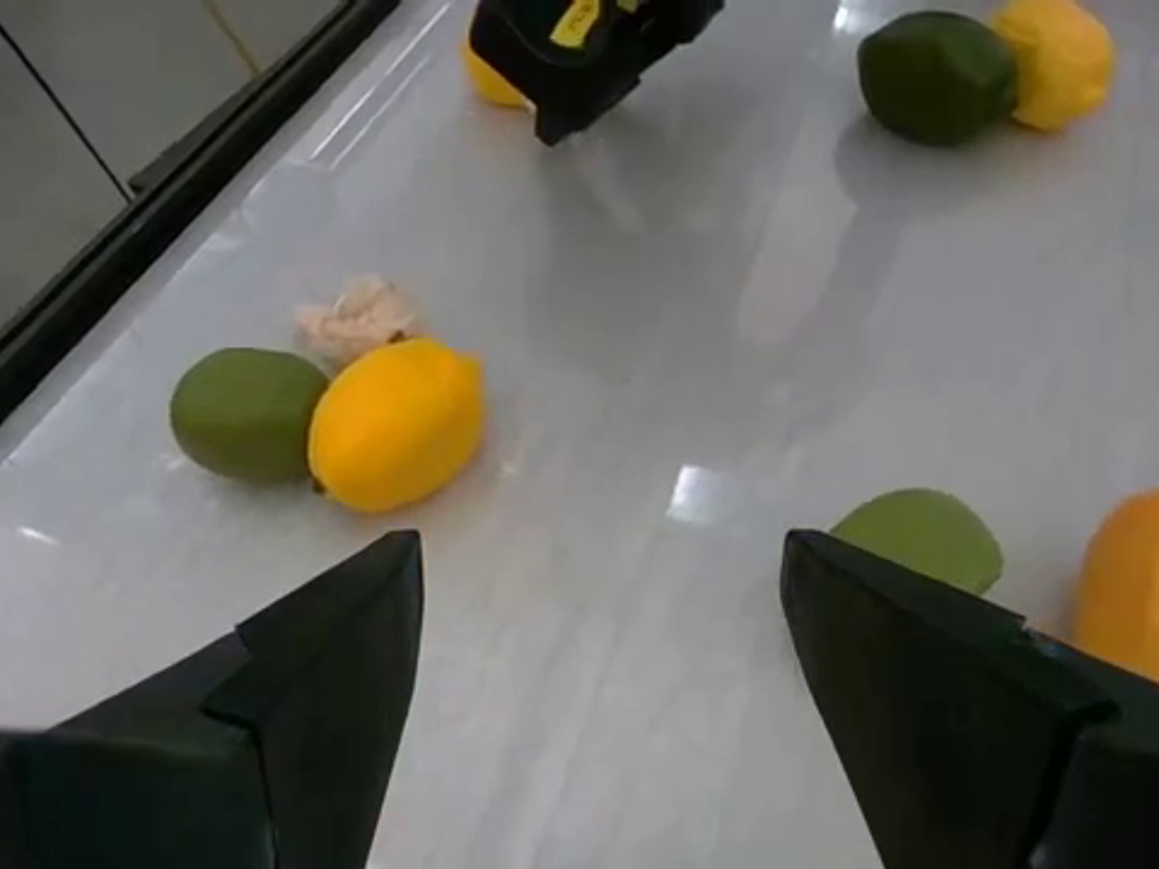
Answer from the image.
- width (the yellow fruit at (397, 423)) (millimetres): 57
